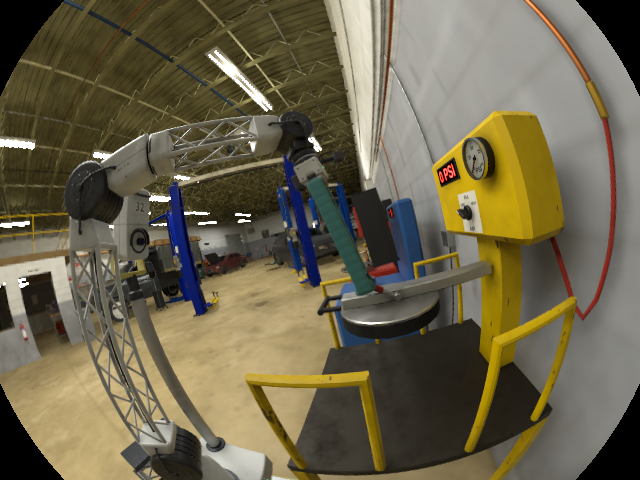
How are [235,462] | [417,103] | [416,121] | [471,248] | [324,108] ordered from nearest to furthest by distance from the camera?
[235,462], [471,248], [417,103], [416,121], [324,108]

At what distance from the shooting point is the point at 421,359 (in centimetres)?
60.6

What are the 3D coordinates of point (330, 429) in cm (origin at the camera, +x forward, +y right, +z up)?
(40.5, 2.8, -50.8)

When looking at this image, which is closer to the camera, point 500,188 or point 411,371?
point 500,188

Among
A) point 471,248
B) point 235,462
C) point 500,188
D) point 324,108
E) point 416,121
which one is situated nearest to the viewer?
point 500,188

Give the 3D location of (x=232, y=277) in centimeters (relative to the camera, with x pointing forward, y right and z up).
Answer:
(1142.7, -507.9, -217.7)

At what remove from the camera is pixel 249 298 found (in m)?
5.510

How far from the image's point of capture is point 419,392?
1.494 ft

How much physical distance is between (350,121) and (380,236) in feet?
23.838

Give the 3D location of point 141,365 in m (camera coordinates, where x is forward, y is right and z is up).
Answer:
(0.313, -0.429, -0.301)

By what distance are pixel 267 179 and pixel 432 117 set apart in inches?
457.32

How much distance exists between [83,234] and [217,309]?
5.473m

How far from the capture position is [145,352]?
245.3 centimetres

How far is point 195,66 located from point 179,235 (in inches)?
156.18

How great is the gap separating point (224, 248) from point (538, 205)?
23807mm

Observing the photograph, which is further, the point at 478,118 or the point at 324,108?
the point at 324,108

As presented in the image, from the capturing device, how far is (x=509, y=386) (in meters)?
0.303

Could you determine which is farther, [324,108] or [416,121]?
[324,108]

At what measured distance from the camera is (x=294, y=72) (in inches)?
152.11

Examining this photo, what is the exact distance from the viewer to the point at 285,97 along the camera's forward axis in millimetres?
4769

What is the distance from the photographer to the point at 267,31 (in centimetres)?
243.1

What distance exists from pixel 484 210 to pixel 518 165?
15.8 cm

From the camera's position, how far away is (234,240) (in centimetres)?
2410.2
